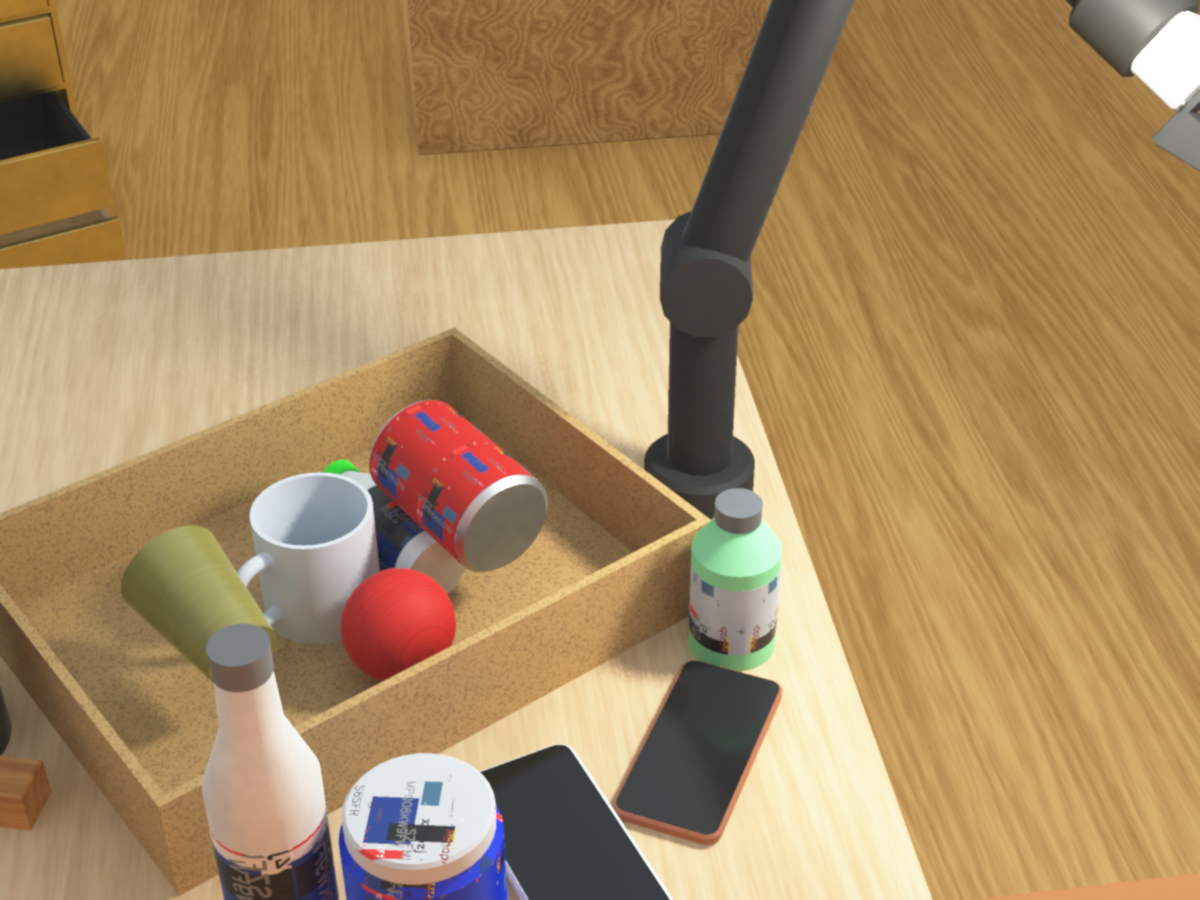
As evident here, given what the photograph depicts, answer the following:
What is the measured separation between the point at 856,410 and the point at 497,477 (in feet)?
4.533

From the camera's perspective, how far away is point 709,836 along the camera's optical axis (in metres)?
1.041

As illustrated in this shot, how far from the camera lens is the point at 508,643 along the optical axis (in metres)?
1.097

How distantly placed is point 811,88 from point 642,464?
0.353 metres

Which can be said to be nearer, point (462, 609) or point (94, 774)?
point (94, 774)

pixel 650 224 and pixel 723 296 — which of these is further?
pixel 650 224

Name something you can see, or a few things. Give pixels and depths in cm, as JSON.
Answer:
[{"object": "jar", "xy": [422, 833], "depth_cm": 89.4}, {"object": "phone", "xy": [698, 752], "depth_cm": 109.4}]

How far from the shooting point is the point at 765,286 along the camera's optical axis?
2.712m

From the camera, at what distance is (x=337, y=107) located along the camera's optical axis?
3.216 m

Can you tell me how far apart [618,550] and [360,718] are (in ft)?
0.910

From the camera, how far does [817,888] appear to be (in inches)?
40.14

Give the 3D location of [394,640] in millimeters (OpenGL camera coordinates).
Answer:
(-128, -119, -1106)

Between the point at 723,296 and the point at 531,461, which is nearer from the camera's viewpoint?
the point at 723,296

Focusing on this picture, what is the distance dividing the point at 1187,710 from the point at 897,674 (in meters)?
0.321

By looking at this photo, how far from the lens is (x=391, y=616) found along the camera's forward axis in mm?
1106

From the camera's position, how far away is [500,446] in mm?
1357

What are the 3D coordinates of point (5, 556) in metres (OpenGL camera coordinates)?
(-0.399, -0.071, -1.192)

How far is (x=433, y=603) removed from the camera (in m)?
1.120
